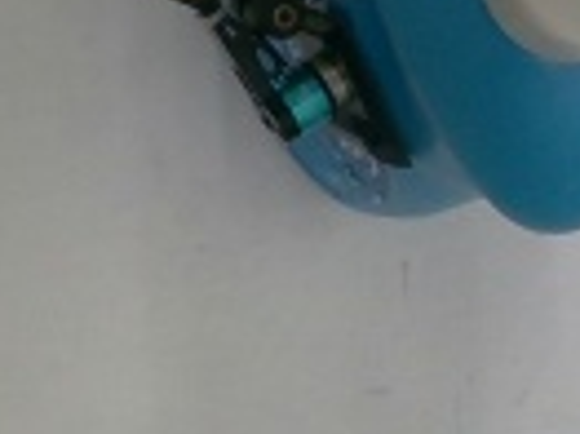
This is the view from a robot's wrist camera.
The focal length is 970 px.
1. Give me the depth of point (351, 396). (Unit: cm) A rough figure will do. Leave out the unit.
34
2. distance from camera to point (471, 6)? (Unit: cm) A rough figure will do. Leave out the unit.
17
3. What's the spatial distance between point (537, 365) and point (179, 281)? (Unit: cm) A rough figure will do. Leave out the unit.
13
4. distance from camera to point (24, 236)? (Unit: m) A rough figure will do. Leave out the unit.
0.32
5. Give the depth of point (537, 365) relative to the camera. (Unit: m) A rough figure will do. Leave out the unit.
0.36
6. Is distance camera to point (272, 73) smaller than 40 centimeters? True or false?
true
